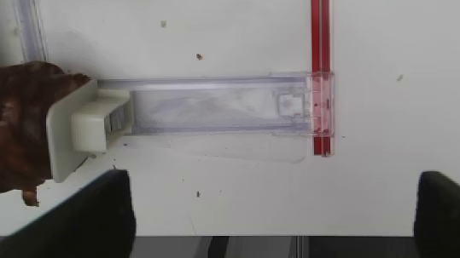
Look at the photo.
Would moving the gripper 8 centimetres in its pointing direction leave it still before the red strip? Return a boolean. True
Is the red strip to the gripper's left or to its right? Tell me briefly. For the red strip, it's right.
